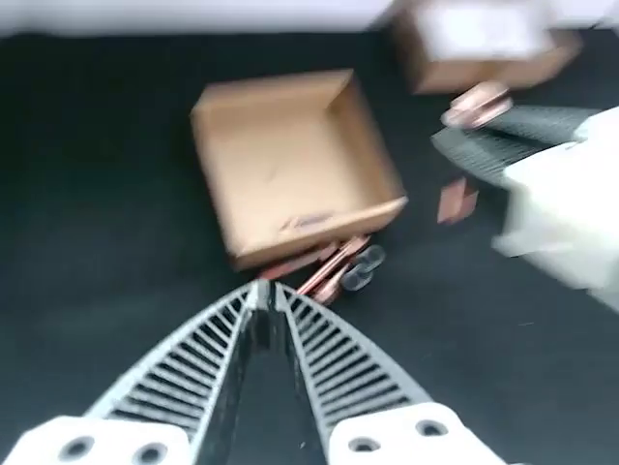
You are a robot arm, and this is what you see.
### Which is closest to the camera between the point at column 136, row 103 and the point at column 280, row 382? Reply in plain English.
The nearer one is the point at column 280, row 382.

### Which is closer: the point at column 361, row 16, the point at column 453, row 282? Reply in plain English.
The point at column 453, row 282, by the look of it.

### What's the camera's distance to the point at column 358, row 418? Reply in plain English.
78 mm.

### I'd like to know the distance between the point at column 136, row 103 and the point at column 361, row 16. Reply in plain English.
Straight line: 286 mm.

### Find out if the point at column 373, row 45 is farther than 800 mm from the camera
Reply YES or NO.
NO.

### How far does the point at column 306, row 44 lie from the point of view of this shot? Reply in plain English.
The camera is 488 mm from the point at column 306, row 44.

